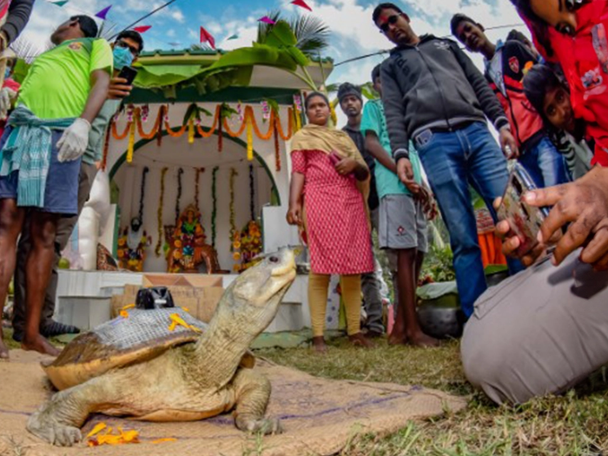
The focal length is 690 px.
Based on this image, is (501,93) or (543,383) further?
(501,93)

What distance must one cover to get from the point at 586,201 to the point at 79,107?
2542 mm

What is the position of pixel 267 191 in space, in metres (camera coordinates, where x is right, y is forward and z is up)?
(-0.63, 11.73, 0.62)

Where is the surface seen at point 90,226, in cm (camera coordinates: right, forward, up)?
(-240, 759, 2)

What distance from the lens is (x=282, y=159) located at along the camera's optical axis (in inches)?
351

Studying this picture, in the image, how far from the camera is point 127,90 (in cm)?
365

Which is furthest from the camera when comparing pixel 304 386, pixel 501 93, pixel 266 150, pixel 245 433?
pixel 266 150

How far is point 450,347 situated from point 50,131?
2.11 m

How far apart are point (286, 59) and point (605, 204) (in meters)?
4.82

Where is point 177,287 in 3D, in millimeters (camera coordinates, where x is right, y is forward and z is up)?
(-912, 4935, -430)

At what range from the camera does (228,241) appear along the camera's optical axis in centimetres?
1170

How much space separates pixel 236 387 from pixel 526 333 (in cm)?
72

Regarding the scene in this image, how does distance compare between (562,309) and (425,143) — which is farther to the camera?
(425,143)

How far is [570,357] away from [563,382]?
0.06 meters

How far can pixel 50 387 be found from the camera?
210 centimetres

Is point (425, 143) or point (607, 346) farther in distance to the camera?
point (425, 143)

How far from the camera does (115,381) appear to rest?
1.69 metres

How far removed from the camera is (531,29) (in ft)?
7.72

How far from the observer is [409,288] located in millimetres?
3751

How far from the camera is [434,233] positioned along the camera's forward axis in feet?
33.5

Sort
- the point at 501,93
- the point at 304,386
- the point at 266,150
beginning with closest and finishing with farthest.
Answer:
1. the point at 304,386
2. the point at 501,93
3. the point at 266,150

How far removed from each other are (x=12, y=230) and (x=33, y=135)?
442mm

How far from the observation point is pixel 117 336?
6.01ft
